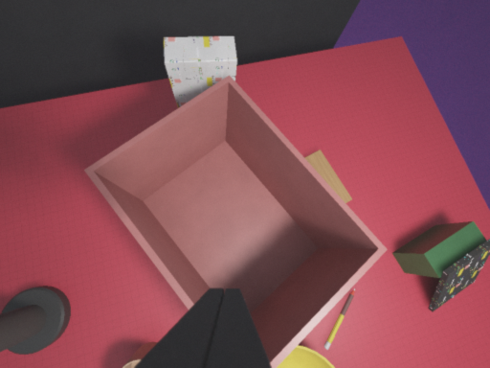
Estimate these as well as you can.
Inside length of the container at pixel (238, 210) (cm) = 26.1
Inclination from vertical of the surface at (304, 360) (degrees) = 44
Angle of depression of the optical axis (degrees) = 75
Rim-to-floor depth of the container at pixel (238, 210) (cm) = 17.6
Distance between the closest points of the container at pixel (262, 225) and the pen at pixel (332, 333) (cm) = 8.5
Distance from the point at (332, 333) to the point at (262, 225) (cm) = 20.9
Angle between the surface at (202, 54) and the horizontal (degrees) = 0
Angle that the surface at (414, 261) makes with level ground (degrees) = 90
